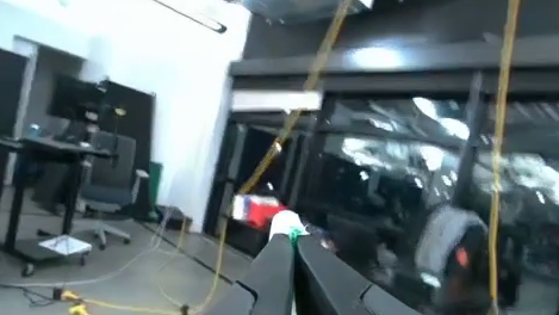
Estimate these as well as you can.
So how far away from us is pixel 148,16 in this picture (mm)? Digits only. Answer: 5060
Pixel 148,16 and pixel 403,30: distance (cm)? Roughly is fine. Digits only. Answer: 326
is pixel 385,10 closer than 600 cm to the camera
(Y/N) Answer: Y
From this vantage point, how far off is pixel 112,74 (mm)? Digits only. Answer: 4960
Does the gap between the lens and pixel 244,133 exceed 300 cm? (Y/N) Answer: Y
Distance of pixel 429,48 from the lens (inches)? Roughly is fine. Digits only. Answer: 134
